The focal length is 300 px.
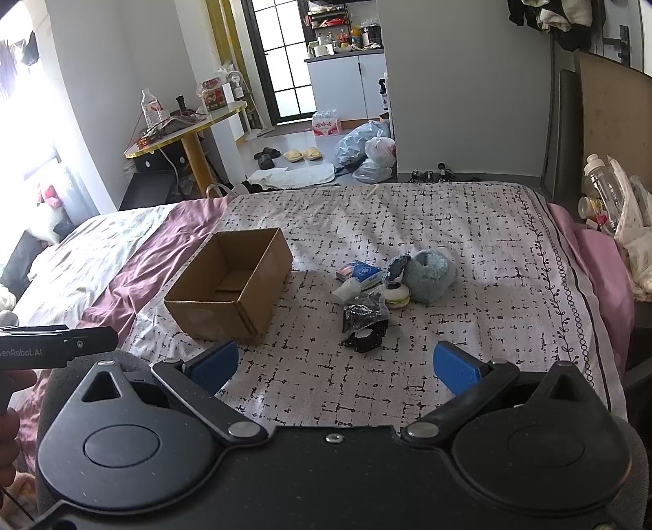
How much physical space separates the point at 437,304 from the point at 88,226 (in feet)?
4.91

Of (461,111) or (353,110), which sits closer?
(461,111)

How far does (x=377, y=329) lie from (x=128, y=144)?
190.8 centimetres

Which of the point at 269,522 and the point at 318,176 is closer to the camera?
the point at 269,522

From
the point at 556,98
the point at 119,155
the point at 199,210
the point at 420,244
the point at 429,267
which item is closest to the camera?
the point at 429,267

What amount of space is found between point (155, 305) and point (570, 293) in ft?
2.67

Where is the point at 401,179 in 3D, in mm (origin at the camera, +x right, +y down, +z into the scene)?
(383, -516, 1683)

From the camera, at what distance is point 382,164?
1.70m

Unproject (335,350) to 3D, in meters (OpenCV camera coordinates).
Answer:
(0.000, 0.120, 0.436)

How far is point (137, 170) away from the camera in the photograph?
1451 mm

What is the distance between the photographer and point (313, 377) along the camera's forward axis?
408mm

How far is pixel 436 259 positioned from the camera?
18.30 inches

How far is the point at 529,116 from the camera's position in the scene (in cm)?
125.8

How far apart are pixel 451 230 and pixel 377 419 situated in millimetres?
421

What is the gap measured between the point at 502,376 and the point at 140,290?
753mm

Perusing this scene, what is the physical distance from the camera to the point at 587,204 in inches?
22.54

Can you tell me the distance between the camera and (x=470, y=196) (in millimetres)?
667

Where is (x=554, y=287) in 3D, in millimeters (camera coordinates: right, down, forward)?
(384, 32, 430)

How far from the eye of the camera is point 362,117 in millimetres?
2620

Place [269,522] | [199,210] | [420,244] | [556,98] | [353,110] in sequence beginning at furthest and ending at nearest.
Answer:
1. [353,110]
2. [556,98]
3. [199,210]
4. [420,244]
5. [269,522]

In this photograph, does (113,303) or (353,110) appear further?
(353,110)

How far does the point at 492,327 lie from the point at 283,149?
2560 mm

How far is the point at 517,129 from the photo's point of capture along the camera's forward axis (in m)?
1.33
